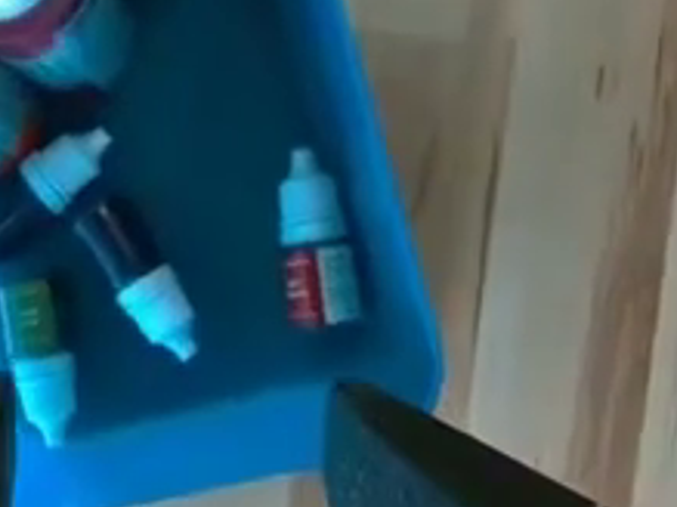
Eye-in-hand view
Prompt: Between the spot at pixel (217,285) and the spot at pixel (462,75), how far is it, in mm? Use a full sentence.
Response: As the crow flies, the spot at pixel (462,75) to the spot at pixel (217,285) is 88 millimetres.

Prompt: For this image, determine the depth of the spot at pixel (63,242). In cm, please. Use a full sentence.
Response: From the viewpoint of this photo, the spot at pixel (63,242) is 27.7 centimetres away.

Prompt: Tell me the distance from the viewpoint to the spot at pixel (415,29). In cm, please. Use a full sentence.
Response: The spot at pixel (415,29) lies at roughly 28.8 centimetres from the camera.

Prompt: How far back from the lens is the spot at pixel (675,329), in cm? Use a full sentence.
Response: The range from the camera to the spot at pixel (675,329) is 28.9 centimetres.

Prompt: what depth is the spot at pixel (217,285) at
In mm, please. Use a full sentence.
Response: The spot at pixel (217,285) lies at roughly 281 millimetres from the camera.

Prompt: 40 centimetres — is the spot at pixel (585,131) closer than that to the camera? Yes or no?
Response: yes

